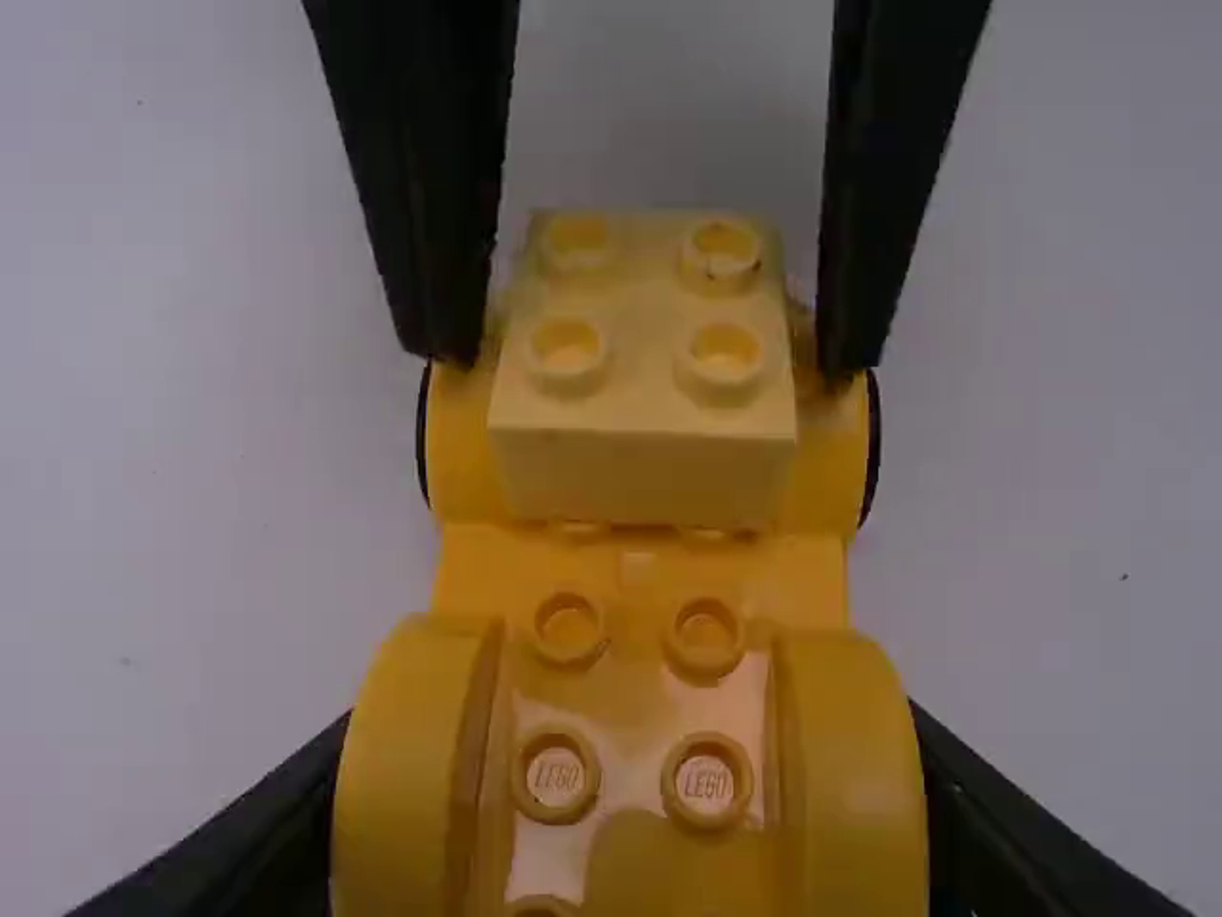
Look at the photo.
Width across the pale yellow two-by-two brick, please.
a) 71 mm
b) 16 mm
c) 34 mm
c) 34 mm
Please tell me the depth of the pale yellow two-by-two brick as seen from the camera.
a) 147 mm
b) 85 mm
b) 85 mm
